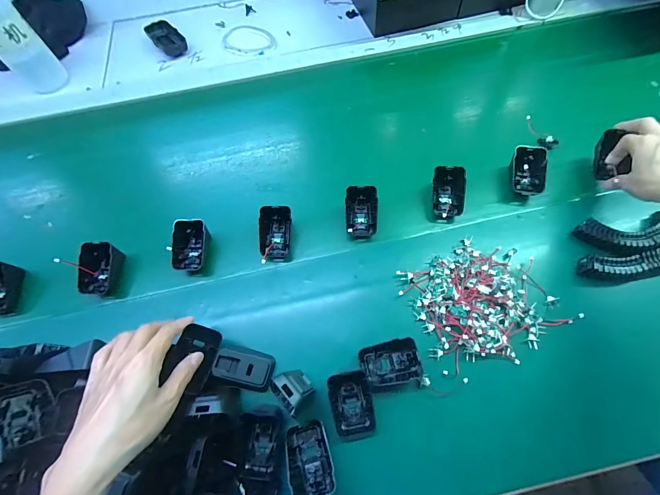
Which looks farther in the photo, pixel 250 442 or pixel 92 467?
pixel 250 442

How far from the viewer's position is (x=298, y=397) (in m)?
0.311

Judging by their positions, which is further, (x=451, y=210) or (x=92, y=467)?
(x=451, y=210)

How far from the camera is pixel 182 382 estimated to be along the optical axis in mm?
309

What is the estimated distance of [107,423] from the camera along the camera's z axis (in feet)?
0.818

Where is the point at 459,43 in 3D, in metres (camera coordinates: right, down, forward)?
(0.273, -0.430, 0.665)

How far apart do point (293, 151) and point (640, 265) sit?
50.2 centimetres

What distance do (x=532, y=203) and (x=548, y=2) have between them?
1.658 feet

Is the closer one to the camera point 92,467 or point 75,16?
point 92,467

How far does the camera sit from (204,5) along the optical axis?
29.66 inches

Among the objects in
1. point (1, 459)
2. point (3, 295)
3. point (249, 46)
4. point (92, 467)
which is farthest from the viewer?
point (249, 46)

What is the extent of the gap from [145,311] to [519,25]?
2.853 ft

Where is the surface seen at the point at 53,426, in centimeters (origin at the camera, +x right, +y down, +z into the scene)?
(-27.8, 18.0, 31.7)

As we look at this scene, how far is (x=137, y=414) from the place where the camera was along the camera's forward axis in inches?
10.17

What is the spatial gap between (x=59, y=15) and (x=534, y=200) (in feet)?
3.326

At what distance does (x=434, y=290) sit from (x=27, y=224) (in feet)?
2.082

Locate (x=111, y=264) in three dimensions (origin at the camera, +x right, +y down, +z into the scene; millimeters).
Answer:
(-303, 24, 439)

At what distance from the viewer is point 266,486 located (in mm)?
329

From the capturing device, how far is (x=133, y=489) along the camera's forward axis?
31.3cm

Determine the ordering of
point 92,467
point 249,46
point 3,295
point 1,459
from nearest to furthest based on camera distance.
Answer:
1. point 92,467
2. point 1,459
3. point 3,295
4. point 249,46

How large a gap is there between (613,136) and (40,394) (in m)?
0.783

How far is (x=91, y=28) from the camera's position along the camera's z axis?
739 mm

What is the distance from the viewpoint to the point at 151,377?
0.281 m
